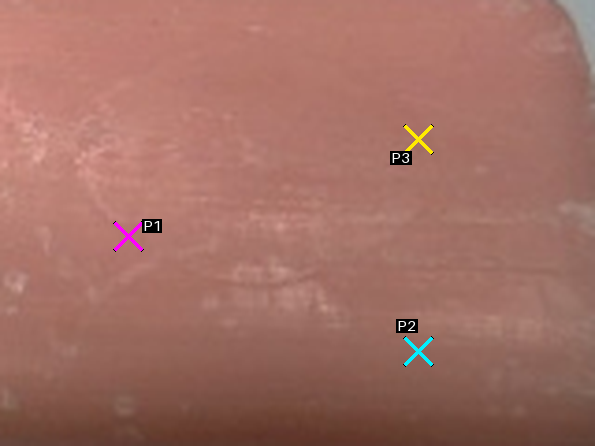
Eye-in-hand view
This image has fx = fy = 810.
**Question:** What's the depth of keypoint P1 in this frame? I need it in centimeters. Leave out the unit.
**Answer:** 7.0

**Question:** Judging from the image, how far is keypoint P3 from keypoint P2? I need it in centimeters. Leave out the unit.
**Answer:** 2.1

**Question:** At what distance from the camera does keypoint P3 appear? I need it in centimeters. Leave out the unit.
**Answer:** 7.9

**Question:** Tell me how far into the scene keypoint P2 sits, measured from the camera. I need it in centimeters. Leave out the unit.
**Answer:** 7.0

